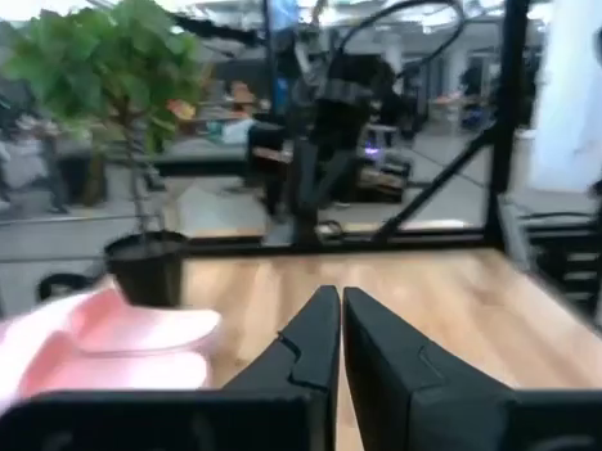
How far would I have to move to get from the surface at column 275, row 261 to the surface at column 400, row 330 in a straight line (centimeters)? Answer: Approx. 70.2 centimeters
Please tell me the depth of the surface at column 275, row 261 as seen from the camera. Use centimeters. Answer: Approx. 77.6 centimeters
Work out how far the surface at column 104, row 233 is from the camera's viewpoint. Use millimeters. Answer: Approx. 3255 millimeters
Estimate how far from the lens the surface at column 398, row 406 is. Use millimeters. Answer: Approx. 61 millimeters
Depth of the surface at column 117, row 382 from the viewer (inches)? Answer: Approx. 13.2 inches
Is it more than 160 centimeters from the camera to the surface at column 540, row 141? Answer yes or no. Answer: Yes
